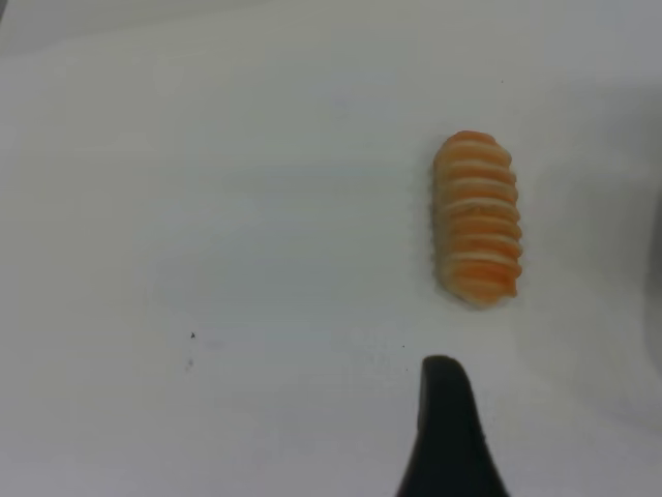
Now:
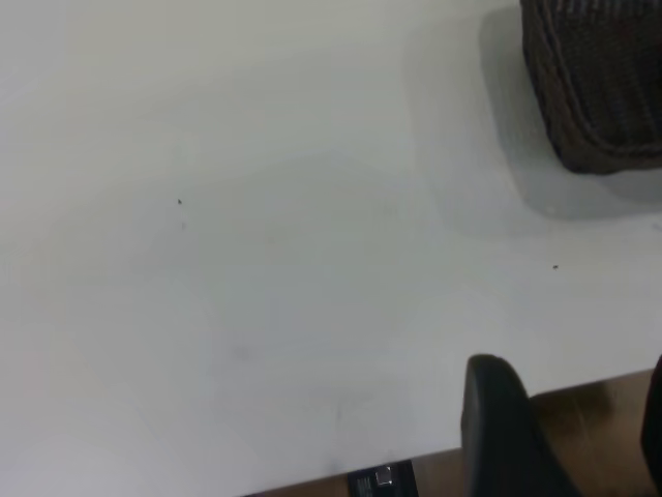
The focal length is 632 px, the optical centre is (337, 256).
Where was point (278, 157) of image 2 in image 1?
[310, 308]
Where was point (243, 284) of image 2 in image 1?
[239, 443]
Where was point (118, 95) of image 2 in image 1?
[159, 206]
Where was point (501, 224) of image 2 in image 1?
[540, 439]
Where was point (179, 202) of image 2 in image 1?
[193, 335]
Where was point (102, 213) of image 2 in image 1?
[107, 327]
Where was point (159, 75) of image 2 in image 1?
[207, 195]
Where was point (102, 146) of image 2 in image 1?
[128, 255]
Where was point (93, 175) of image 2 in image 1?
[109, 284]
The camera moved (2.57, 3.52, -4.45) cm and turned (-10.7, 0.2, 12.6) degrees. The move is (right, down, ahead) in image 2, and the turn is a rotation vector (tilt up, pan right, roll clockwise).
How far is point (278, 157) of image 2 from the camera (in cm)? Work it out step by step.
Match in image 1: (310, 308)
Lens distortion: small
Without the rotation = (310, 308) rotated by (10.7, -0.2, -12.6) degrees = (307, 195)
Parallax in y = 195 - 157 = 38 px
Pixels from centre = 195 - 256 = -61 px
Depth = (focal length * move down - pixels from centre * move ahead) / parallax = (632 * 3.52 - (-61) * (-4.45)) / 38 = (2224.64 - 271.45) / 38 = 1953.19 / 38 = 51.4 cm
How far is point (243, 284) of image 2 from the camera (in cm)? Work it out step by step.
Match in image 1: (239, 443)
Lens distortion: small
Without the rotation = (239, 443) rotated by (10.7, -0.2, -12.6) degrees = (269, 337)
Parallax in y = 337 - 284 = 53 px
Pixels from centre = 337 - 256 = 81 px
Depth = (focal length * move down - pixels from centre * move ahead) / parallax = (632 * 3.52 - 81 * (-4.45)) / 53 = (2224.64 - (-360.45)) / 53 = 2585.09 / 53 = 48.8 cm
